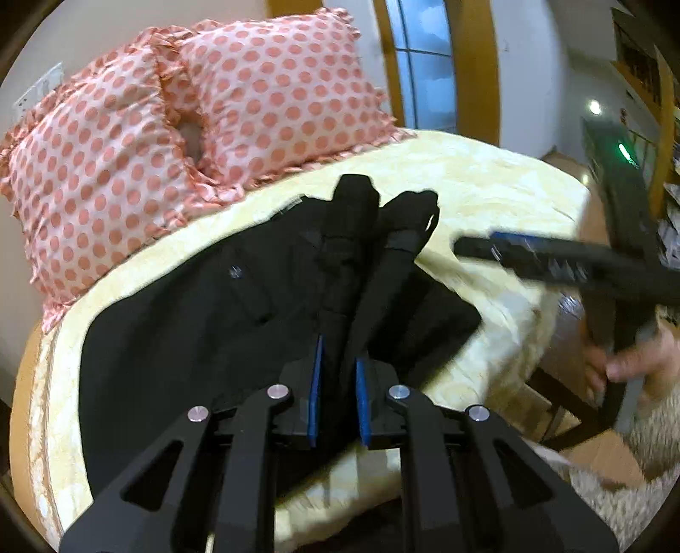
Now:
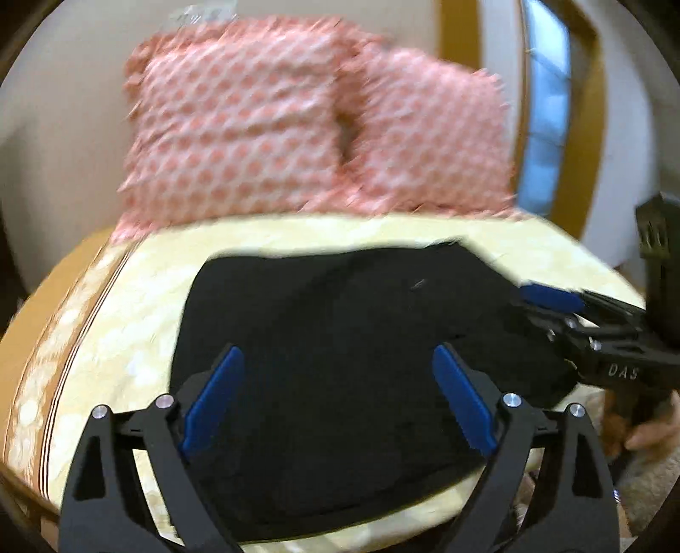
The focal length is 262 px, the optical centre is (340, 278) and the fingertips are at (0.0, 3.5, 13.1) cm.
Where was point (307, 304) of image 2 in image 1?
[147, 337]
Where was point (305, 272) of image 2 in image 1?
[140, 303]
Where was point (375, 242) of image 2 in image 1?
[226, 234]
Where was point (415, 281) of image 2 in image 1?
[230, 271]
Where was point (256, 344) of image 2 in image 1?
[122, 387]
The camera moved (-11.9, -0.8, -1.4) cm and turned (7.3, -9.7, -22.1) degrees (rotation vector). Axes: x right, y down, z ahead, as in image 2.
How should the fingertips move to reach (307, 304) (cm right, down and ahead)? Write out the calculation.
Same point in image 1: (147, 337)
Lens distortion: too large to triangulate
Estimated depth ~ 22.4 cm
Right of the camera = (x - centre x) * depth / focal length = (307 - 340) * 22.4 / 262 = -2.8 cm
Down from the camera = (y - centre y) * depth / focal length = (304 - 278) * 22.4 / 262 = 2.2 cm
From the fingertips = (right, down, depth) - fingertips = (-2.8, 2.2, 22.4) - (0.0, 3.5, 13.1) = (-2.8, -1.3, 9.3) cm
Between the fingers? no
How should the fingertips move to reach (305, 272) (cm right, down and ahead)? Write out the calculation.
Same point in image 1: (140, 303)
Lens distortion: too large to triangulate
Estimated depth ~ 25.3 cm
Right of the camera = (x - centre x) * depth / focal length = (305 - 340) * 25.3 / 262 = -3.4 cm
Down from the camera = (y - centre y) * depth / focal length = (272 - 278) * 25.3 / 262 = -0.6 cm
From the fingertips = (right, down, depth) - fingertips = (-3.4, -0.6, 25.3) - (0.0, 3.5, 13.1) = (-3.4, -4.1, 12.2) cm
Between the fingers? no
